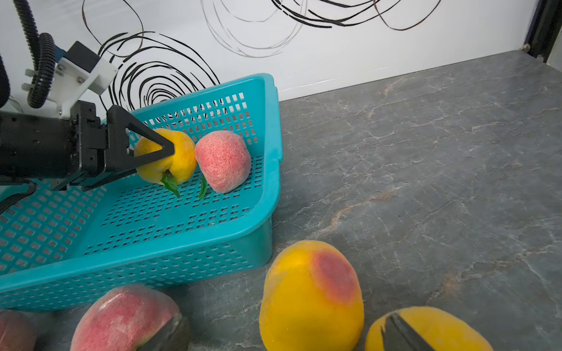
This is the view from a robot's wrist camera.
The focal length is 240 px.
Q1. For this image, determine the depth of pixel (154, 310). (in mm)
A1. ~198 mm

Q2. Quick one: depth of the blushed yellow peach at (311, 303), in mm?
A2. ~150 mm

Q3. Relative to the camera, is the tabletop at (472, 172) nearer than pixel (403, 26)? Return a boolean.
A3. true

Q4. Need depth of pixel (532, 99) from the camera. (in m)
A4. ~0.311 m

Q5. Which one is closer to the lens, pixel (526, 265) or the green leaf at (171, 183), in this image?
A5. pixel (526, 265)

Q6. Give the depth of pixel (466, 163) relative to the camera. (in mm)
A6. ~273 mm

